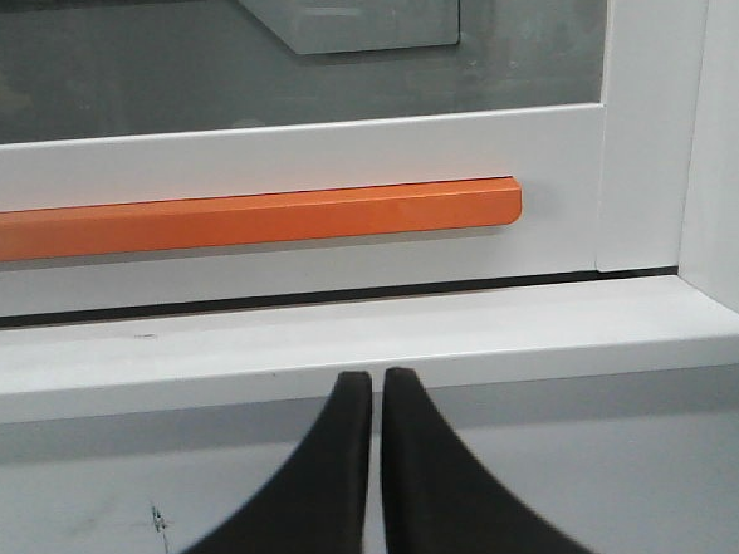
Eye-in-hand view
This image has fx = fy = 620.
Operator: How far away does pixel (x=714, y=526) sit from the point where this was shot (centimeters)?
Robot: 38.6 centimeters
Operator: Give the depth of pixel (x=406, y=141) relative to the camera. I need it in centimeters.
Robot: 35.3 centimeters
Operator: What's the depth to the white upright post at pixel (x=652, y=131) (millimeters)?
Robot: 357 millimeters
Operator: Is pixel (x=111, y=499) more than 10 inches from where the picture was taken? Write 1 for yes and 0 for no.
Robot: 1
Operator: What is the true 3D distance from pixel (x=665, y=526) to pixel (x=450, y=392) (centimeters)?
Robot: 16.9 centimeters
